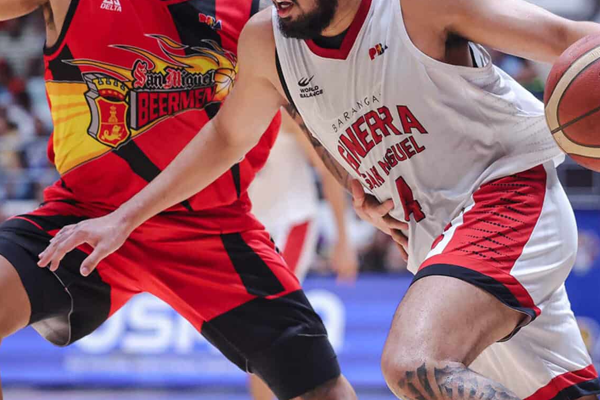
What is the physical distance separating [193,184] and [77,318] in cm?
61

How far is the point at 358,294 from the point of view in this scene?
13.2m

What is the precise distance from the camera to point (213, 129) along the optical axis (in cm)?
450

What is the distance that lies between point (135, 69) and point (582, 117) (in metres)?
1.60

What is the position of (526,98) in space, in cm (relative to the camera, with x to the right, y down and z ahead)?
(64, -29, 432)

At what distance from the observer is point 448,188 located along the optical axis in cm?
424

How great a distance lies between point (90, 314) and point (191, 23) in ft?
3.19

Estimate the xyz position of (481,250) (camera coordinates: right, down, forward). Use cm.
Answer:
(47, 13, 397)

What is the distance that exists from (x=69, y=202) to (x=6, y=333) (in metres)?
0.50

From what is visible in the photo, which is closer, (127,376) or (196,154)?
(196,154)

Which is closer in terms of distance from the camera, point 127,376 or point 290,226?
point 290,226

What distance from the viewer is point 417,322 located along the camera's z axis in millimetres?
3816

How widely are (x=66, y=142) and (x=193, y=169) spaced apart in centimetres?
61

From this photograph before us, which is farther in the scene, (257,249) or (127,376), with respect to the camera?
(127,376)

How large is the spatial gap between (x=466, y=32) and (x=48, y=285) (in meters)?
1.47

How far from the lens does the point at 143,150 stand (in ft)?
15.9

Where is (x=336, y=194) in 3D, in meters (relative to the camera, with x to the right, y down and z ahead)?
(0.17, -0.03, 7.11)

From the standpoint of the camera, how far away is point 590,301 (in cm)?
1268

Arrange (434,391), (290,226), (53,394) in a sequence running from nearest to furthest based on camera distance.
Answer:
(434,391) → (290,226) → (53,394)

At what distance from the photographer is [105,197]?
4.85m

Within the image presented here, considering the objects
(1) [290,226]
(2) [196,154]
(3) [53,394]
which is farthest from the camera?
(3) [53,394]

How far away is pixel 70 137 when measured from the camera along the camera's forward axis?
16.0ft

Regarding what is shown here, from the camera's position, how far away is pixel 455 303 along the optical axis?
3.85 m
